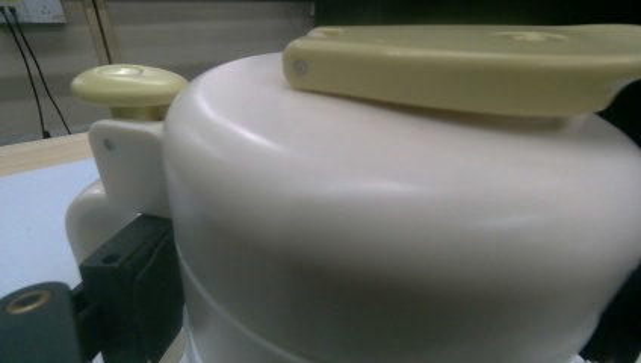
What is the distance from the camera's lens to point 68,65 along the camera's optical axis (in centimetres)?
107.2

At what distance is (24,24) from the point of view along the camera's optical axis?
96.3cm

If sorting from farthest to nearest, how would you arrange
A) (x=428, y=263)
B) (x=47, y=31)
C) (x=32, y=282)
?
(x=47, y=31)
(x=32, y=282)
(x=428, y=263)

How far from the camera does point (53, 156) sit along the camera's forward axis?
290 millimetres

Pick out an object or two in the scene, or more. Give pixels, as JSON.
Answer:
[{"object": "pale yellow flat lever", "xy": [467, 64]}, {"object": "yellow round knob", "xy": [129, 82]}]

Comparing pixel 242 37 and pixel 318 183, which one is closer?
pixel 318 183

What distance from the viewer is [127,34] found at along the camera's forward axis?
1163 mm

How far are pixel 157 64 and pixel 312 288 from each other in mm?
1447

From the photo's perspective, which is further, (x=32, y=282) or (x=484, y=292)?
(x=32, y=282)

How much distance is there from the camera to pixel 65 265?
0.554 ft

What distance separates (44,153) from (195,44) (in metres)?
1.162

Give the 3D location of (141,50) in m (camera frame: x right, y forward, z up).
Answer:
(-0.662, 1.210, 0.485)

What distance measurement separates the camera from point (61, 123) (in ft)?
3.627

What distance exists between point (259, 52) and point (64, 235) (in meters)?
1.391

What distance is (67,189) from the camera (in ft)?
0.719

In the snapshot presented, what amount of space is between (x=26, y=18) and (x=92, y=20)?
6.77 inches

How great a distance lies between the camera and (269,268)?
0.139ft

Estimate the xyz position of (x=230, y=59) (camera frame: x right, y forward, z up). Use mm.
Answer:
(-378, 1394, 517)
